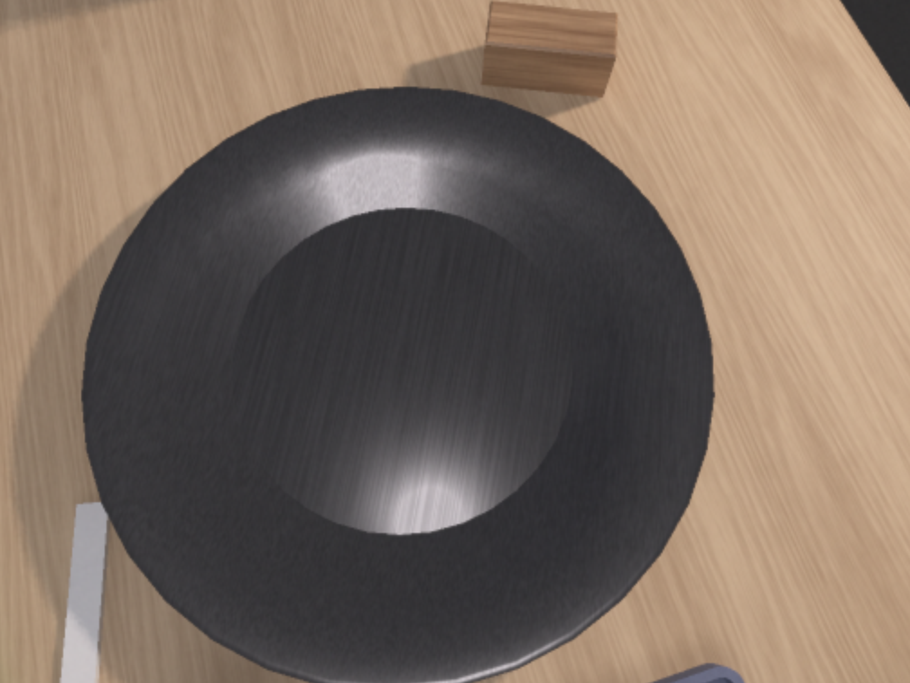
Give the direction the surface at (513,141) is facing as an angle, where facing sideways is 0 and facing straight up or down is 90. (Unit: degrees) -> 67°
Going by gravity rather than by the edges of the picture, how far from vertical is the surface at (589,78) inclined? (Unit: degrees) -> 0°
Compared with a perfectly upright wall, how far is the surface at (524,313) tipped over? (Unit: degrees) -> 90°
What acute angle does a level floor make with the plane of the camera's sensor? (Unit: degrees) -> 19°
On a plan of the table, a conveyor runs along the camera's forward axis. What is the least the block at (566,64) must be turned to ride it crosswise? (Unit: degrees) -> 7°
